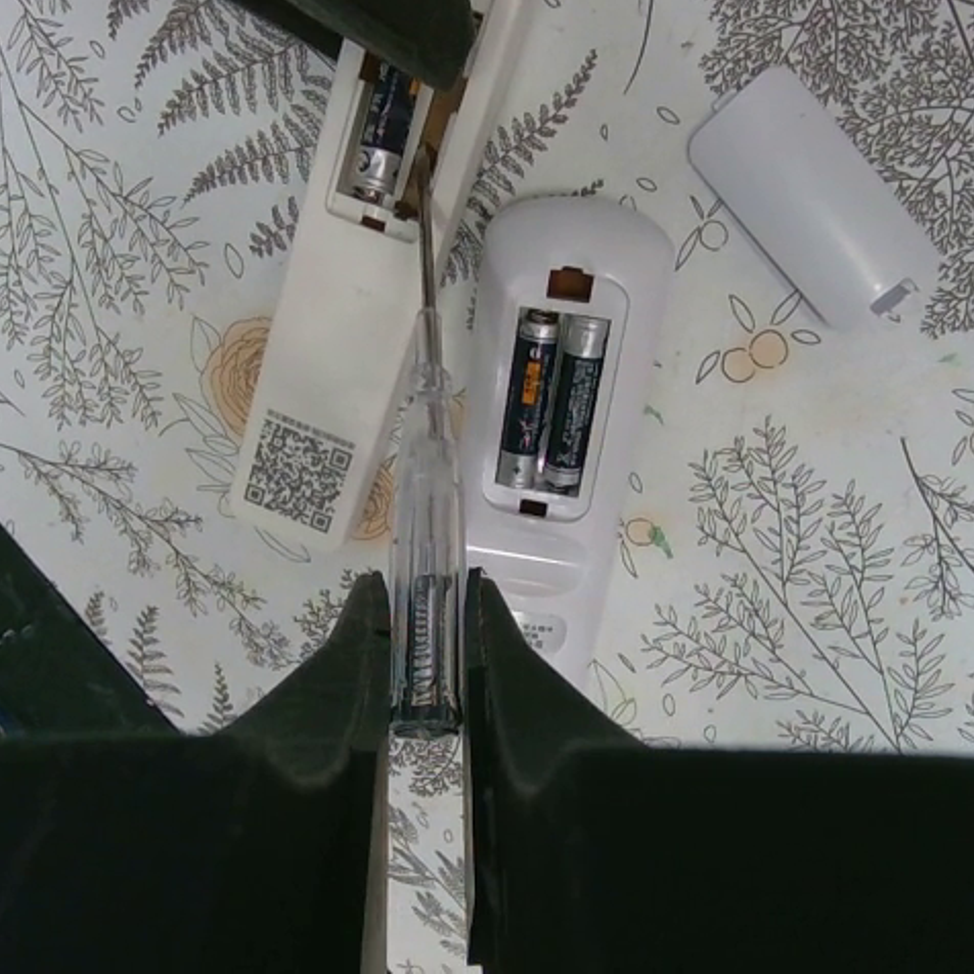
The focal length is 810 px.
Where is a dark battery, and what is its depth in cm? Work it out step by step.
Pixel: (539, 328)
Edges: (515, 488), (541, 312)
Size in pixels = sqrt((541 - 515)^2 + (488 - 312)^2) = 178 px
Physical size: about 4.4 cm
Depth = focal length * physical size / size in pixels = 810 * 4.4 / 178 = 20.0 cm
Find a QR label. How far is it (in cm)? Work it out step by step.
Pixel: (303, 463)
Edges: (257, 455), (342, 489)
Size in pixels = sqrt((342 - 257)^2 + (489 - 455)^2) = 92 px
Physical size: about 2.5 cm
Depth = focal length * physical size / size in pixels = 810 * 2.5 / 92 = 22.0 cm
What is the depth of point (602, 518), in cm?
20.6
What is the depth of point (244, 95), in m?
0.20
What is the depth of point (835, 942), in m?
0.03
